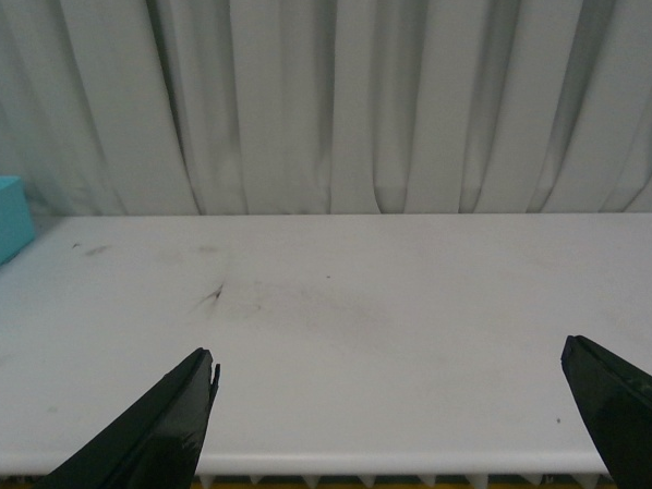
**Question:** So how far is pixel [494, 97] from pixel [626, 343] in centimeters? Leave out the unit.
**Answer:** 36.9

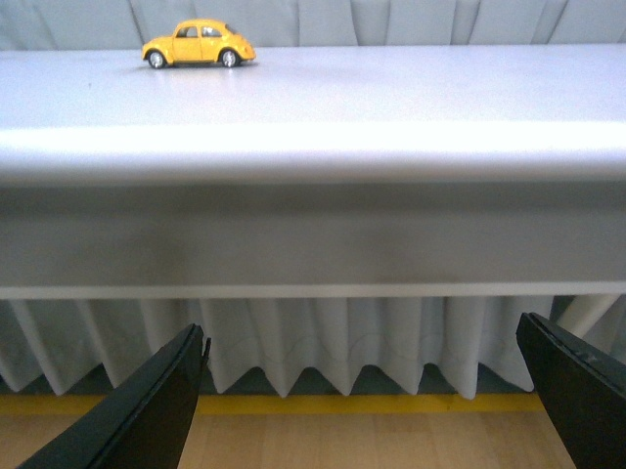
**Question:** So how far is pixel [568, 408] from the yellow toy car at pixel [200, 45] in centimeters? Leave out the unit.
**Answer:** 43.4

